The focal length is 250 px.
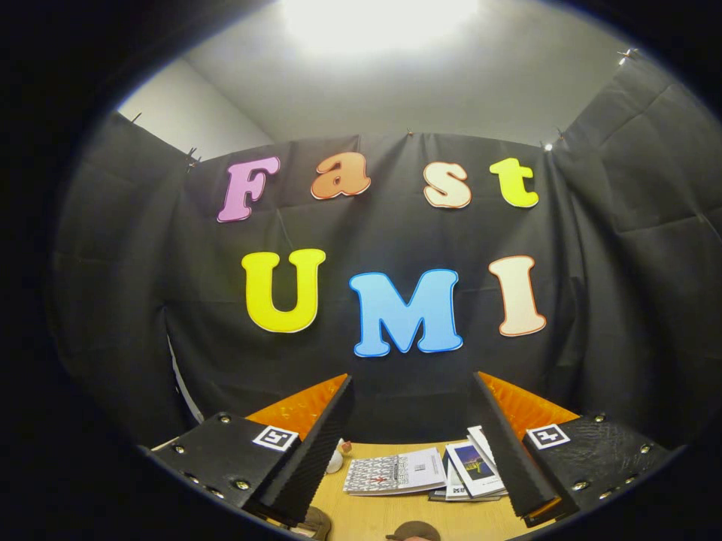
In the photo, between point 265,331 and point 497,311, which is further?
point 265,331

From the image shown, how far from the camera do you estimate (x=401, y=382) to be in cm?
69.9

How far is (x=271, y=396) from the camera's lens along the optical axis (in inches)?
29.86

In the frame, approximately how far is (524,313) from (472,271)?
242mm

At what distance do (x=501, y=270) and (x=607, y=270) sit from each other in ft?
1.222

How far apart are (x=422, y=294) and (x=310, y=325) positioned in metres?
0.384

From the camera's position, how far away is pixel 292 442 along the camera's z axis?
0.069 meters

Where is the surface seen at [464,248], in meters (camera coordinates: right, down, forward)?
(0.339, -0.088, 0.765)

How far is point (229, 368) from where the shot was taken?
0.813 metres

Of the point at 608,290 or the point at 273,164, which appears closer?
the point at 608,290

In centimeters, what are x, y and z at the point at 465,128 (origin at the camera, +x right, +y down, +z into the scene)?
(91.6, -163.5, 188.6)

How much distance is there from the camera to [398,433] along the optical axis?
0.649m

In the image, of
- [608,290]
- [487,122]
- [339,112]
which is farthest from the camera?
[339,112]

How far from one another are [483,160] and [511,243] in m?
0.456

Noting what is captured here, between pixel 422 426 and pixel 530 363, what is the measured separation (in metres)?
0.440

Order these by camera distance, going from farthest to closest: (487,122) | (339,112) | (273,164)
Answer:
(339,112) → (487,122) → (273,164)

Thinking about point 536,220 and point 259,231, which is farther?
point 259,231

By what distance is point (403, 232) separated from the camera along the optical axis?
81.6cm

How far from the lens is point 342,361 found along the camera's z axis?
748 millimetres

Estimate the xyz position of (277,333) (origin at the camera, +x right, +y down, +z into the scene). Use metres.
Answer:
(-0.301, 0.242, 0.806)

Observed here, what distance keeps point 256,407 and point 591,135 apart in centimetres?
183.8

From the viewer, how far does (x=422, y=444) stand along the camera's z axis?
0.568 metres

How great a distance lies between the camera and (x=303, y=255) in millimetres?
855
